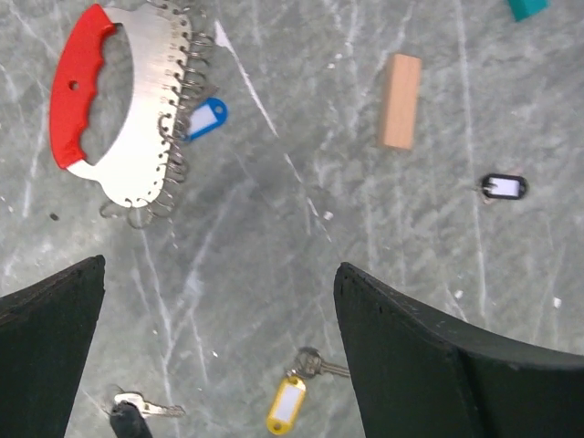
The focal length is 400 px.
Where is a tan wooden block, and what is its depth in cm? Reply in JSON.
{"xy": [403, 68], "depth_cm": 31.6}
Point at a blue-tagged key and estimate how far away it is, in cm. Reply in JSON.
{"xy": [210, 116], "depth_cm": 30.0}
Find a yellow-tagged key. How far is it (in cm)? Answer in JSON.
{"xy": [287, 401], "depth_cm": 31.6}
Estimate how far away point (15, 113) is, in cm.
27.7
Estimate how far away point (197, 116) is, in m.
0.299
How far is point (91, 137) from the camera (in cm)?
28.7
